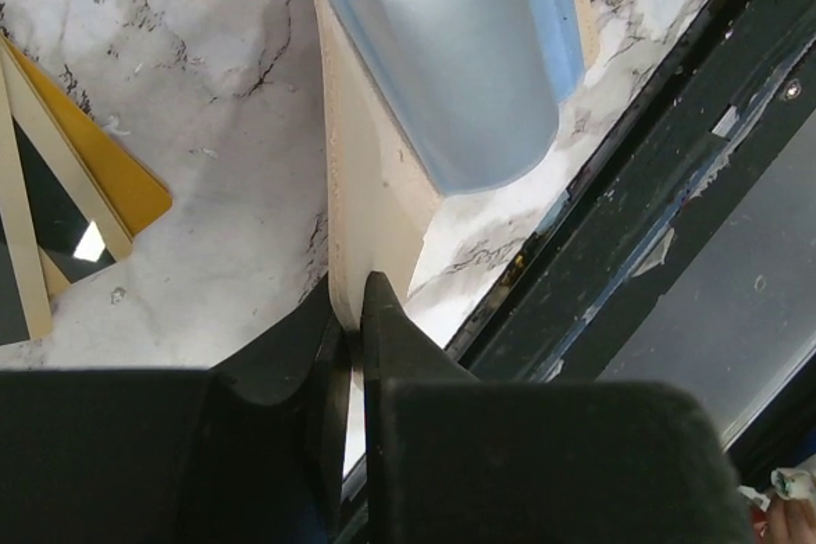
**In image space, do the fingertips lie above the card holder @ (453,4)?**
No.

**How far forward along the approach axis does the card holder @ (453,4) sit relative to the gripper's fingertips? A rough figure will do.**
4 cm.

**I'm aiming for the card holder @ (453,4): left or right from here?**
Right.

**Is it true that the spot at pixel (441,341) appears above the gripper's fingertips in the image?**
No.

